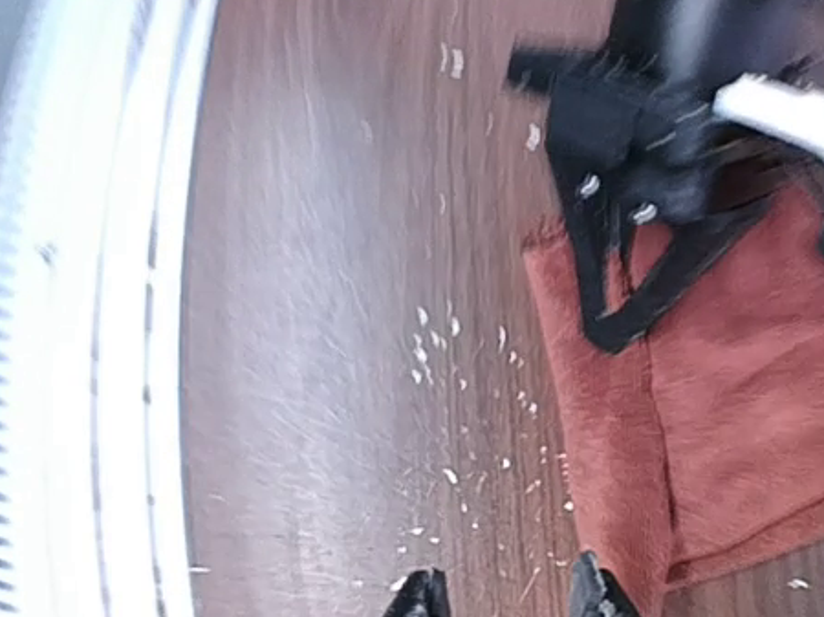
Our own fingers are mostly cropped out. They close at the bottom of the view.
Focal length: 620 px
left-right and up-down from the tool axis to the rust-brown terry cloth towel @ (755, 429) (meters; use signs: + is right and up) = (0.092, -0.054)
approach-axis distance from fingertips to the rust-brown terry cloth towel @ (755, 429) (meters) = 0.108
